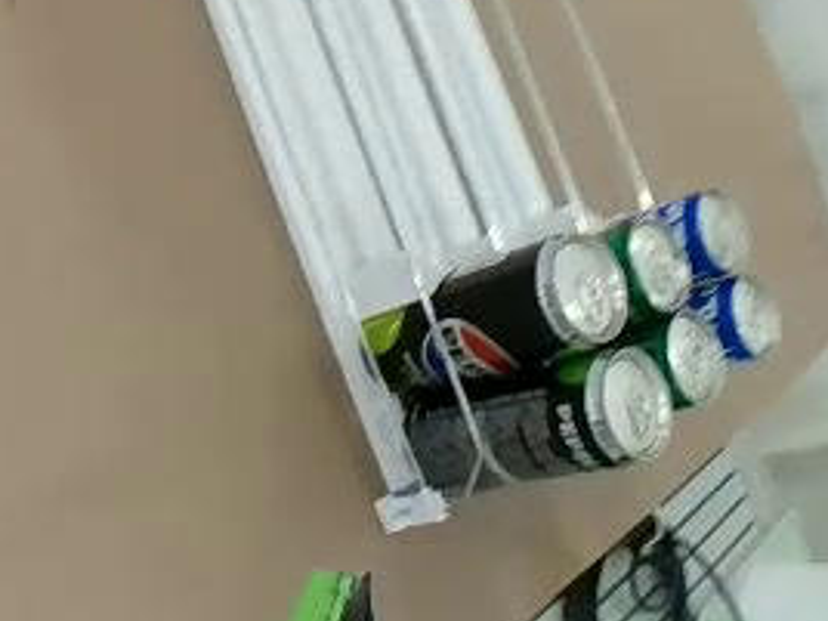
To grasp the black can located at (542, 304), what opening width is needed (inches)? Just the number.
2.0
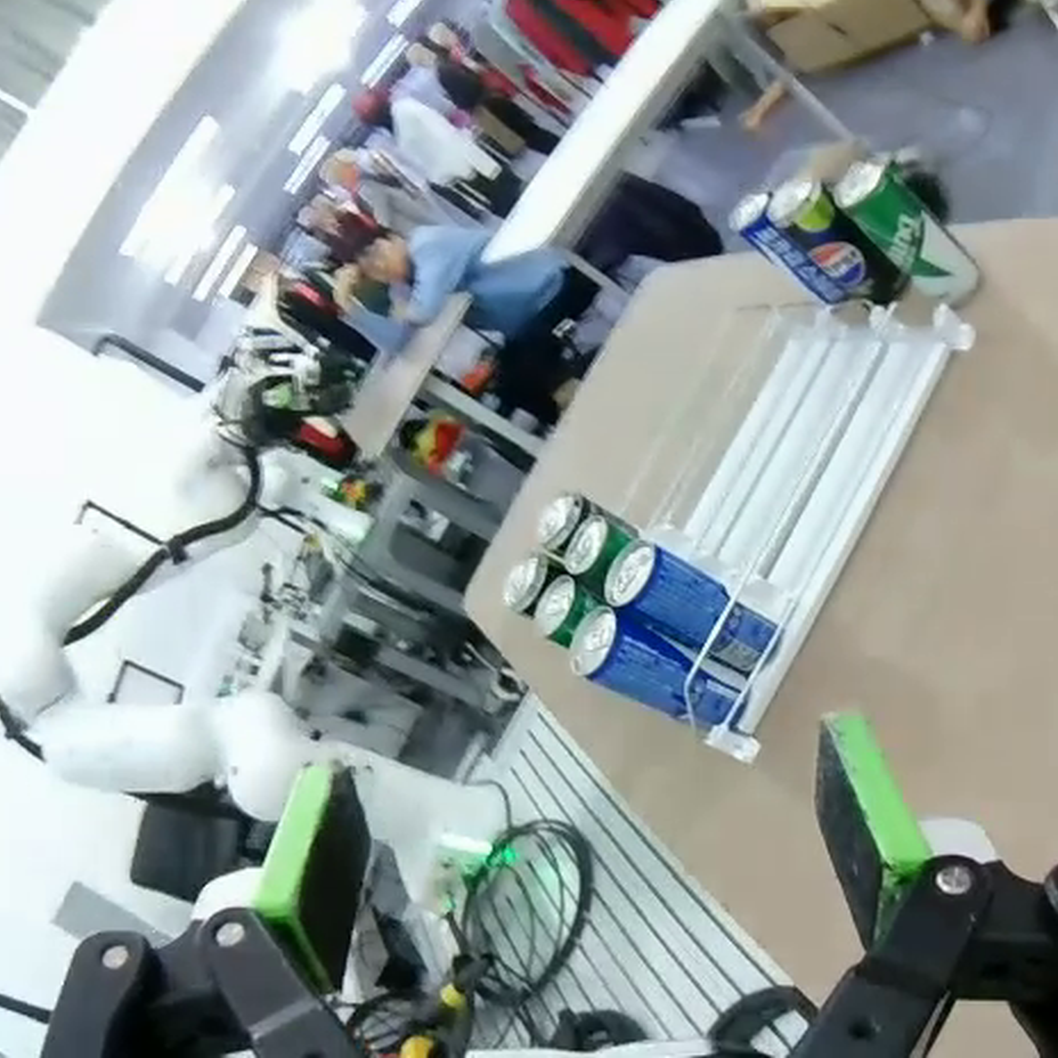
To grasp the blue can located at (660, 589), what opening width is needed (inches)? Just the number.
2.0
